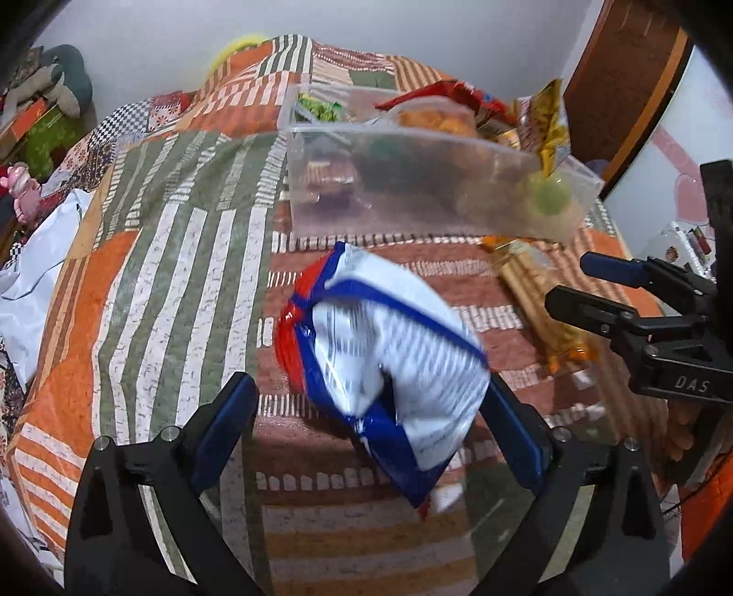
what's the gap in depth from point [198, 333] to point [487, 199] Answer: The range offset of point [487, 199] beyond point [198, 333] is 0.039 m.
Quick one: depth of point [526, 256]? Answer: From where the picture was taken, point [526, 256] is about 0.168 m away.
What's the range from the camera to point [348, 448]? Answer: From the lens, point [348, 448] is about 0.107 m away.
I want to know how far point [496, 247] is from the camera. Answer: Point [496, 247] has a depth from the camera of 0.184 m.
please estimate depth for point [139, 371] Answer: Looking through the camera, point [139, 371] is about 0.106 m away.
Give me the direct distance from point [496, 247] to point [487, 199]. Answer: The straight-line distance between point [496, 247] and point [487, 199] is 0.036 m.
